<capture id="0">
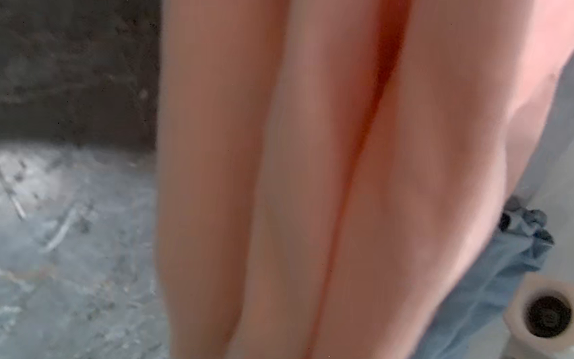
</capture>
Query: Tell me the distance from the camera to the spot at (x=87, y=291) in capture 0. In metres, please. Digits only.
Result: 0.114
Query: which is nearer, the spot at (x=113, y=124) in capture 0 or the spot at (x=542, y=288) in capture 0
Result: spot at (x=113, y=124) in capture 0
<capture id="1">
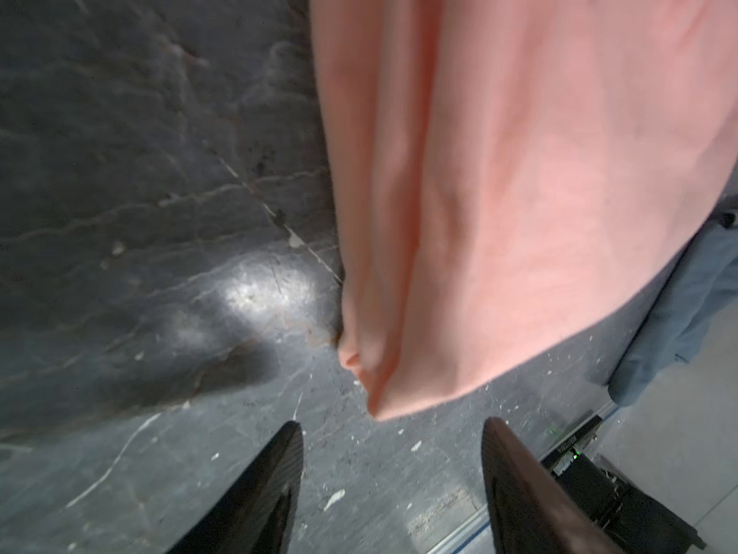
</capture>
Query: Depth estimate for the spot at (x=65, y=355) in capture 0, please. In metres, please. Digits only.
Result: 0.123
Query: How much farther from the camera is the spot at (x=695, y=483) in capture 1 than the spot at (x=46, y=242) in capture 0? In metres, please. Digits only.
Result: 0.454
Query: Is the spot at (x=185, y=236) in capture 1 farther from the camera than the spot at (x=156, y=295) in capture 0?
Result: No.
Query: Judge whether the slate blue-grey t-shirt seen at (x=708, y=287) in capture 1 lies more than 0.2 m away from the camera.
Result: Yes.
